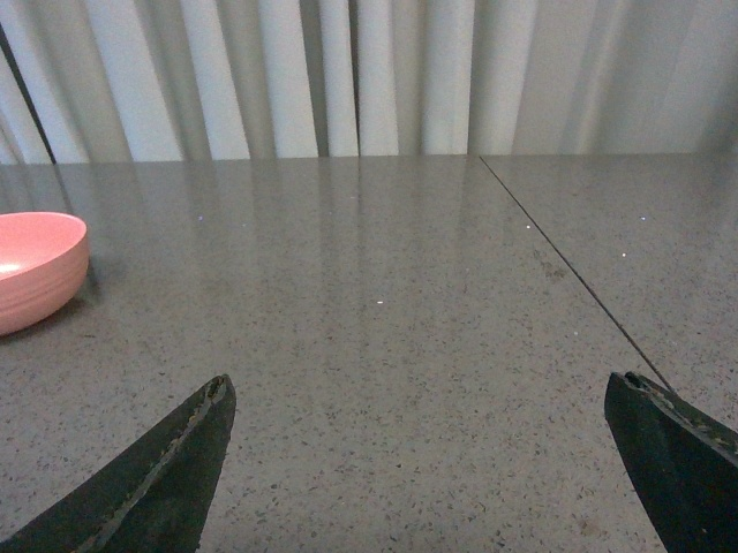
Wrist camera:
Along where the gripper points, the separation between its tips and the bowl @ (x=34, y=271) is 18 centimeters.
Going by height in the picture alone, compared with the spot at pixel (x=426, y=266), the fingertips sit lower.
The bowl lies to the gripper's left.
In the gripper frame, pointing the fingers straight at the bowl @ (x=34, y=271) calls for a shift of 22 centimeters left and 7 centimeters down.
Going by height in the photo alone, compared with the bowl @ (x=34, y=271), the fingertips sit lower.
